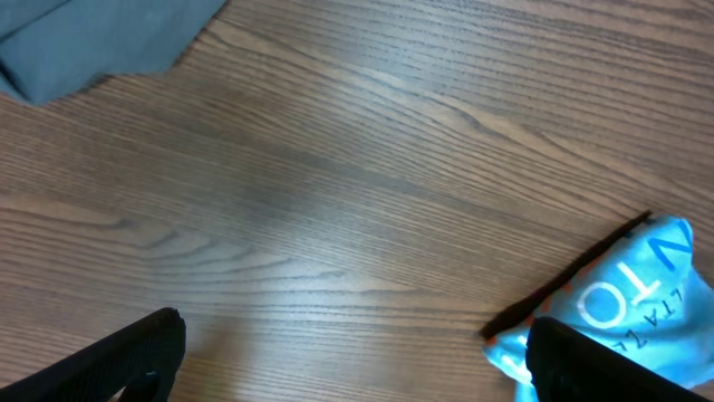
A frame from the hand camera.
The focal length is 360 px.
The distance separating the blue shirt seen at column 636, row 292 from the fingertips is 33cm.
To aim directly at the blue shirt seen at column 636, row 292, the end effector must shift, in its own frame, down.
